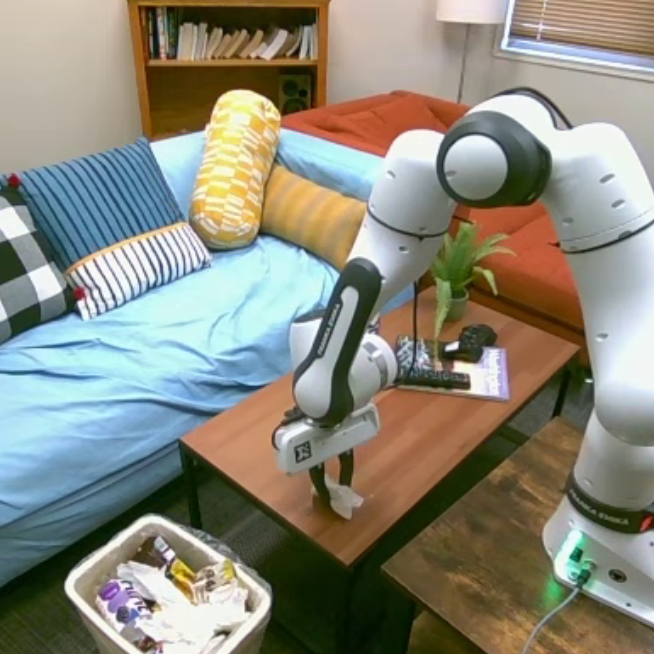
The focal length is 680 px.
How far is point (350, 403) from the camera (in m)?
0.94
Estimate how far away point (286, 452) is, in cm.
108.8
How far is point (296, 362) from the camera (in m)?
1.07
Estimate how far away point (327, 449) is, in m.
1.14
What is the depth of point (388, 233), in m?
0.87
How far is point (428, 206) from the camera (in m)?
0.84
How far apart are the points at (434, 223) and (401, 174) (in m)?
0.07
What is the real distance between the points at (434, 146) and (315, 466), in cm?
55.9
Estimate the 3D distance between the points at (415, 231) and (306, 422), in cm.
38.8
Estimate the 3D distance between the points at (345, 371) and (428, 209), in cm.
24.0
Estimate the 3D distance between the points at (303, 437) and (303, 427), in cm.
1.7
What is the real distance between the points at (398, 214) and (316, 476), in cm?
49.0
